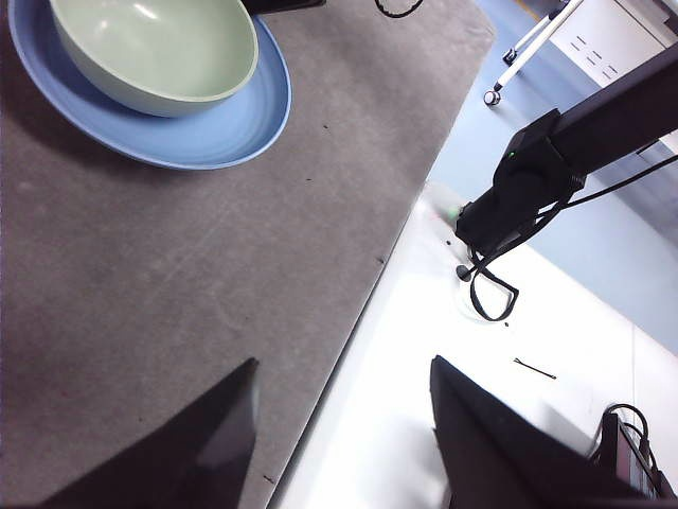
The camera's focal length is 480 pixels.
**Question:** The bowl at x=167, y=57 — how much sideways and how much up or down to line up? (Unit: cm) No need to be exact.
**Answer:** Move the gripper 16 cm left and 8 cm up.

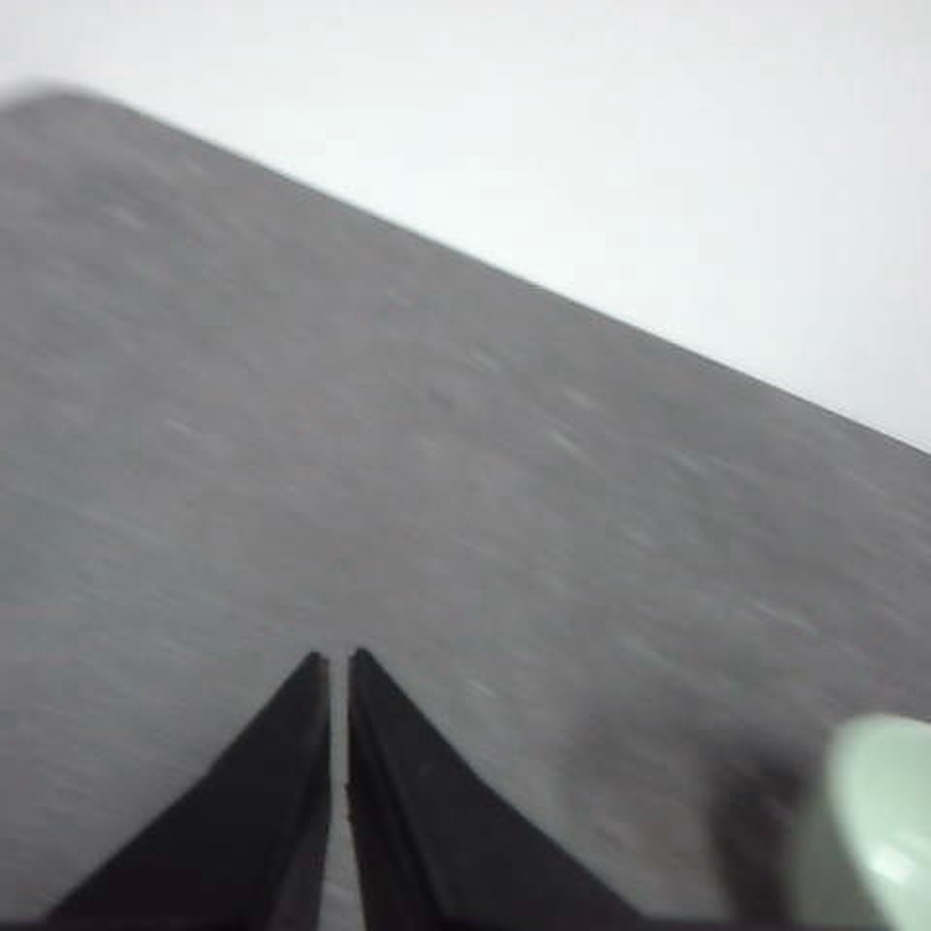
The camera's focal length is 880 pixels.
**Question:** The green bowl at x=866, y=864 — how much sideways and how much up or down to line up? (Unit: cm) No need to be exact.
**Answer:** Move the gripper 14 cm right and 11 cm down.

